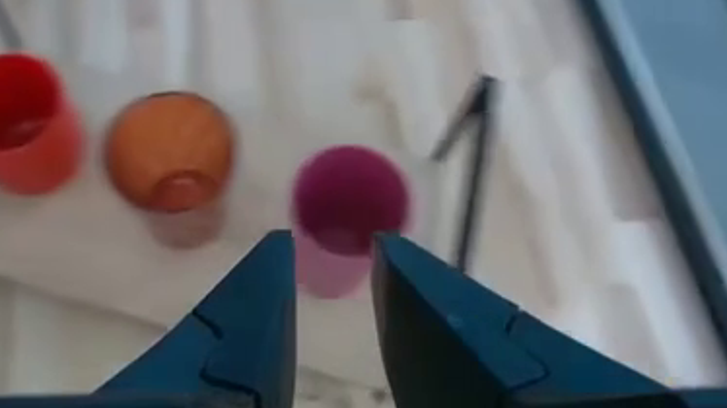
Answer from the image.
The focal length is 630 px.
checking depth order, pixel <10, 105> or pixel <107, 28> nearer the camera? pixel <10, 105>
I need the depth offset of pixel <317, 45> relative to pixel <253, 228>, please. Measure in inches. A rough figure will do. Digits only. 5
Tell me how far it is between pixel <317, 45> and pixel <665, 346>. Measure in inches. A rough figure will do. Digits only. 17
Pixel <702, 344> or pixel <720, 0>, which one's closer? pixel <702, 344>
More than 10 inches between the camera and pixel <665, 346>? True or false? true
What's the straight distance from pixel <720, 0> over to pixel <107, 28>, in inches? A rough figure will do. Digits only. 80
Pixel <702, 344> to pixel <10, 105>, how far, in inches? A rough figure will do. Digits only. 24
